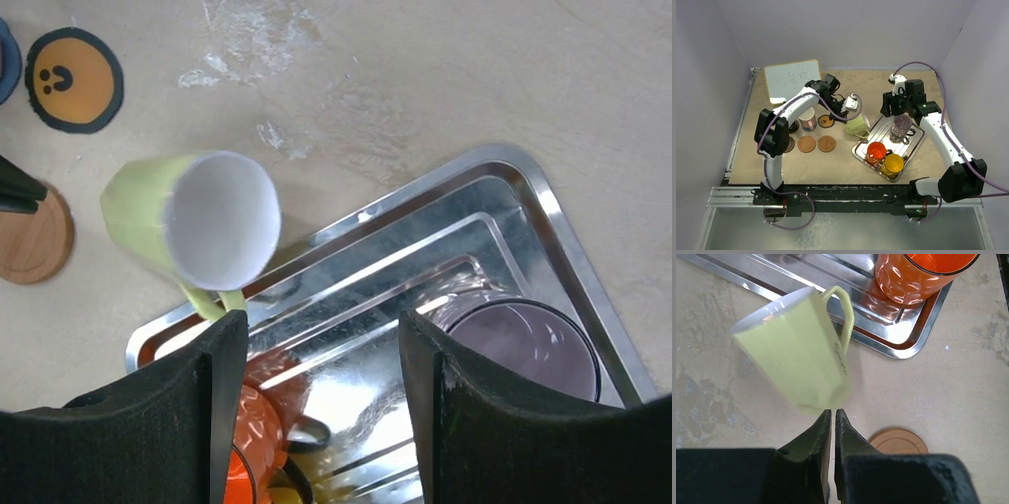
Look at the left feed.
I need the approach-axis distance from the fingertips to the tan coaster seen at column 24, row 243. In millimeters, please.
164 millimeters.
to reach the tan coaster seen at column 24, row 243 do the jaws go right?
no
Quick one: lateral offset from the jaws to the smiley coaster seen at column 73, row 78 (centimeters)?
Maybe 20.6 centimeters left.
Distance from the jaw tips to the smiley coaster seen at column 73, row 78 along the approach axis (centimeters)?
26.3 centimeters forward.
